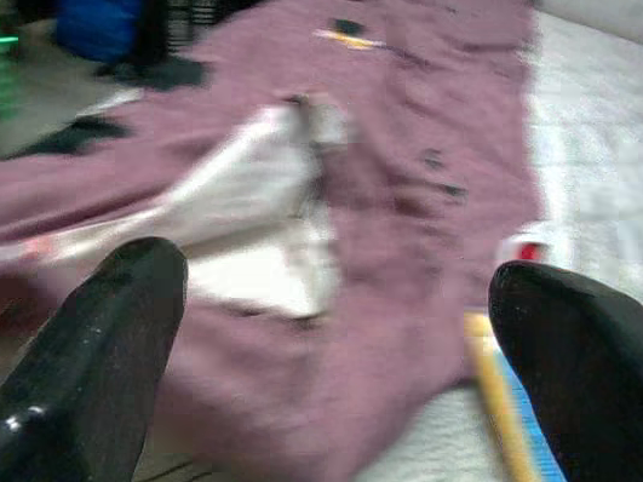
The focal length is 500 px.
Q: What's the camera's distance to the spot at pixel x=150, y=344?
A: 3.2 inches
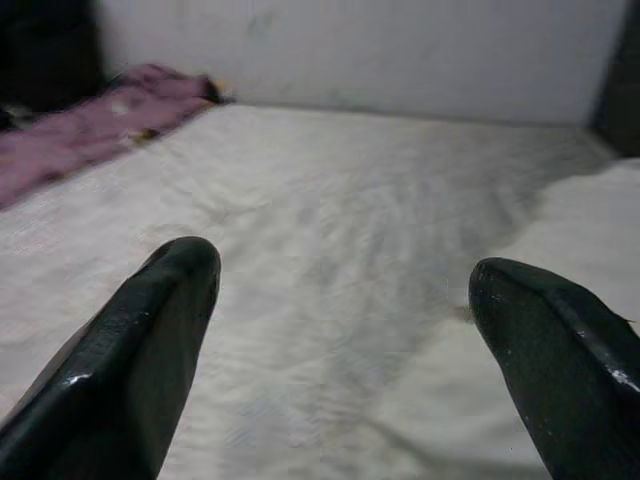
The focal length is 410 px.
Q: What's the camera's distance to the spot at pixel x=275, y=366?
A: 18.6 inches
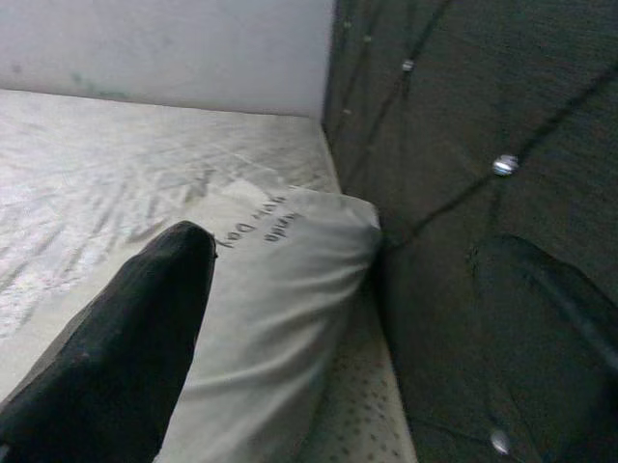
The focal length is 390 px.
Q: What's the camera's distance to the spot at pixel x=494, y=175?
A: 13.4 inches
